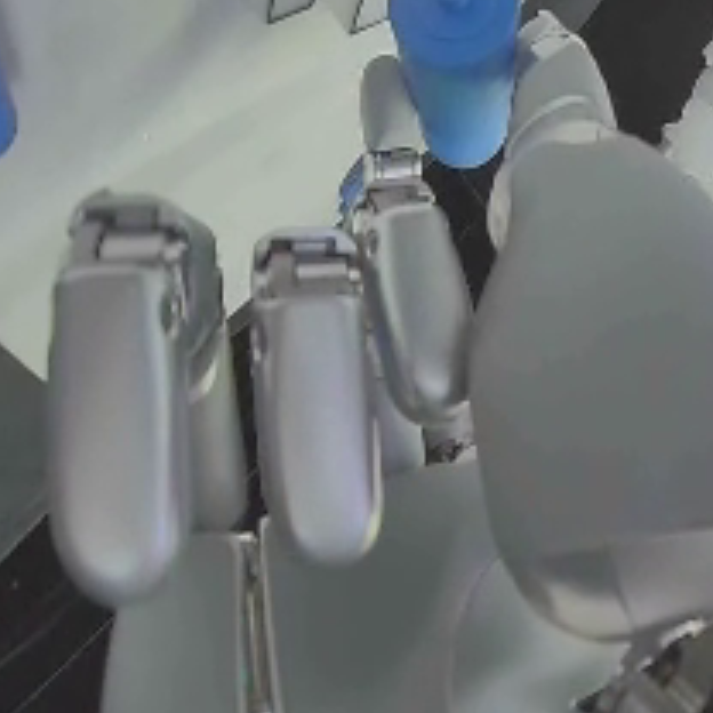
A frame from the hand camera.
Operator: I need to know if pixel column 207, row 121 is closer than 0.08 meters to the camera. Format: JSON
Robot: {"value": false}
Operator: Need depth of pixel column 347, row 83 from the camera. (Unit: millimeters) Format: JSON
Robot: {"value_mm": 226}
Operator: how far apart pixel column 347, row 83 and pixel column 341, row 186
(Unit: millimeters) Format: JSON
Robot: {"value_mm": 125}
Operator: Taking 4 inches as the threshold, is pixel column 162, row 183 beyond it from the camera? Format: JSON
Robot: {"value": true}
